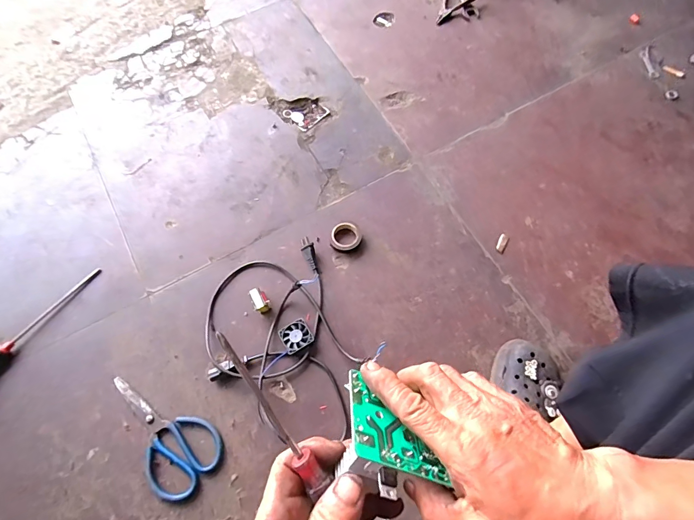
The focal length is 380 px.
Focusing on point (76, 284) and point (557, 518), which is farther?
point (76, 284)

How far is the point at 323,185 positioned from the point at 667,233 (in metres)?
0.68

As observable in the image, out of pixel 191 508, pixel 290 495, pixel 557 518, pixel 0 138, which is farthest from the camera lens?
pixel 0 138

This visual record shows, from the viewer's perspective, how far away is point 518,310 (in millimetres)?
681

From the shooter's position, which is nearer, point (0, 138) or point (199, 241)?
point (199, 241)

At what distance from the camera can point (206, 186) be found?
2.568 ft

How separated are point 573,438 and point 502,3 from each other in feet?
3.33

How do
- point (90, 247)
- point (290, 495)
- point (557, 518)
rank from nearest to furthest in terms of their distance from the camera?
point (557, 518)
point (290, 495)
point (90, 247)

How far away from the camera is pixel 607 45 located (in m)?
0.90

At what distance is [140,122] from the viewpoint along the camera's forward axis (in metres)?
0.84

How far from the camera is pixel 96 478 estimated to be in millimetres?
597

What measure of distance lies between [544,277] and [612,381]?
1.249ft

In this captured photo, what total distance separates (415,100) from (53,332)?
86.1cm

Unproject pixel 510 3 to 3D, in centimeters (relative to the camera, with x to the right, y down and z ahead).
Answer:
(41.2, -64.7, 95.1)

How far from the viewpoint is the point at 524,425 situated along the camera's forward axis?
242 millimetres

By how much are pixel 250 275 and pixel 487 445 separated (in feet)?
1.84

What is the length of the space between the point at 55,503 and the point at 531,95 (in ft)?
3.86

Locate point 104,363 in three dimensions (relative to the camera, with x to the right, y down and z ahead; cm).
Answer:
(-41.7, 17.8, 64.9)

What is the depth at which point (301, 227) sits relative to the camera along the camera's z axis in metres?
0.75

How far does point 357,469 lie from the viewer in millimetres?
241

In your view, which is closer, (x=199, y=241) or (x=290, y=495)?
(x=290, y=495)

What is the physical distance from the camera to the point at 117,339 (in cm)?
66.6

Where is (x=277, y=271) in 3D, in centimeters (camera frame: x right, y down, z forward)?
(-13.0, 2.1, 71.1)
